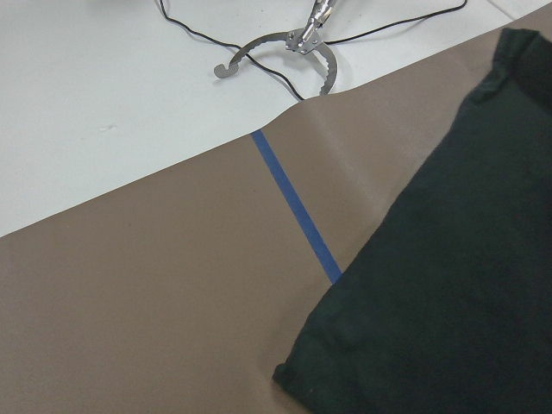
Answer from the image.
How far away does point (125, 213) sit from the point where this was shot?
33.8 centimetres

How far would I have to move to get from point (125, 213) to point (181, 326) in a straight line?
11.3 centimetres

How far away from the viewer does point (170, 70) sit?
58.1 centimetres

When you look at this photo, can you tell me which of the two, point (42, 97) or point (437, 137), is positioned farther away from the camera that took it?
point (42, 97)

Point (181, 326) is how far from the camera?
28.5 centimetres

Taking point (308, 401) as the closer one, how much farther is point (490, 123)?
7.3 centimetres

